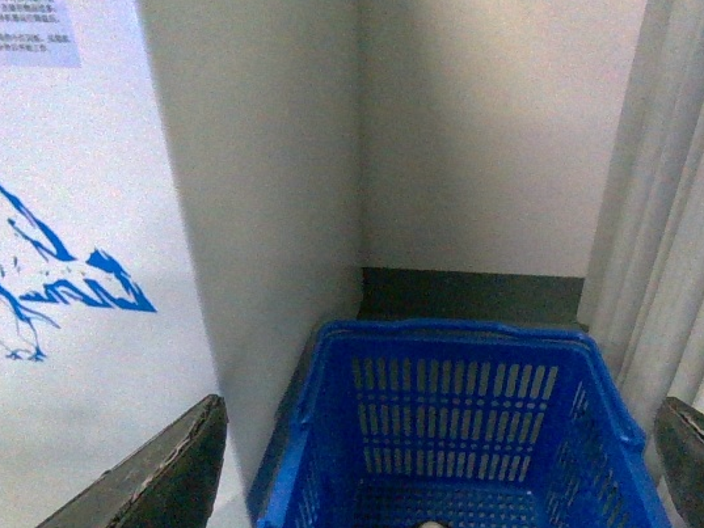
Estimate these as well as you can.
Along the approach axis only, how far from the fingertips to the blue mountain drawing?
[A] 0.225 metres
[B] 0.488 metres
A
Side of the blue mountain drawing with respect to the end effector: left or right?
[A] right
[B] left
B
